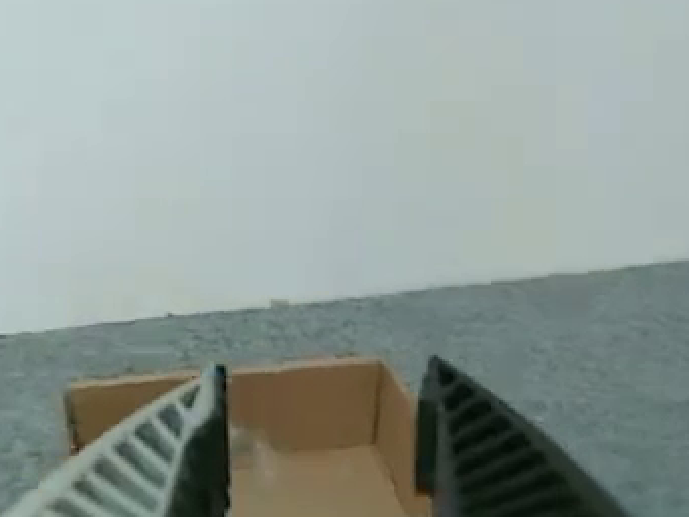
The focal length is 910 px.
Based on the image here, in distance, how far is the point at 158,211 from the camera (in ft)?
1.82

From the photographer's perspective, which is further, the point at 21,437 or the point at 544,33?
the point at 544,33

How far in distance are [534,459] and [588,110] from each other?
0.53 meters

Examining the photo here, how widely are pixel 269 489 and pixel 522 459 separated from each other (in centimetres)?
33.5

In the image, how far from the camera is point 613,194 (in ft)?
2.08

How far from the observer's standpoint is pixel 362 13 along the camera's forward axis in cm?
52.4

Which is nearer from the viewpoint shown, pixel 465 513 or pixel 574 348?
pixel 465 513

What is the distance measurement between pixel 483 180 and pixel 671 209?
0.15 meters

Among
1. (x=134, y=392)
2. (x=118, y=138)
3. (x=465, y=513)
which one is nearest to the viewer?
(x=465, y=513)

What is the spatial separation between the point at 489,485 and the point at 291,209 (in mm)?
484

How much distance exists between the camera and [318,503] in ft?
1.37

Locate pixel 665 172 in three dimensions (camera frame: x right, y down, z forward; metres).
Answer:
(0.222, -0.060, 0.635)

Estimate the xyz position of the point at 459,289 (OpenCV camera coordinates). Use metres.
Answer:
(0.074, 0.020, 0.590)

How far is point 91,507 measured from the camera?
9.4 cm

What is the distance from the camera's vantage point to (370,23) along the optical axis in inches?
20.81

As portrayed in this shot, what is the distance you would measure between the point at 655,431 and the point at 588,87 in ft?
0.73

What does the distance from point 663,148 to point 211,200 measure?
309 millimetres

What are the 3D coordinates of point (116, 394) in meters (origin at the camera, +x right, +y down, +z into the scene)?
(-0.104, 0.062, 0.413)

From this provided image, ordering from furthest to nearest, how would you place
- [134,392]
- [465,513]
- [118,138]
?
1. [118,138]
2. [134,392]
3. [465,513]

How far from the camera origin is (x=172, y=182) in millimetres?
548

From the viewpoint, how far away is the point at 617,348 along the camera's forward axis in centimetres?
55.0

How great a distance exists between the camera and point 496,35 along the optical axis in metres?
0.55
